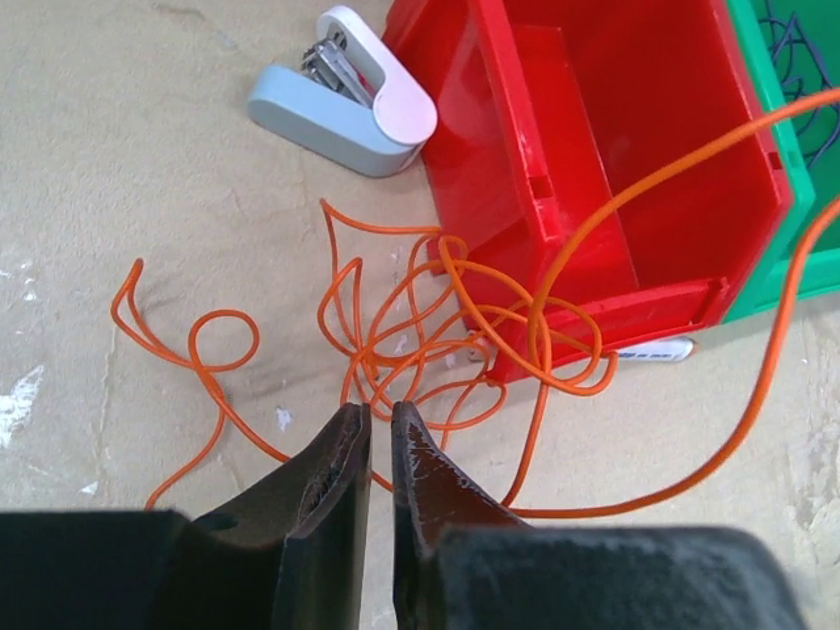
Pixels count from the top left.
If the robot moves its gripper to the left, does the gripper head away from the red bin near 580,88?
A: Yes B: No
A

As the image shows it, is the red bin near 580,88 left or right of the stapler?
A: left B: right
B

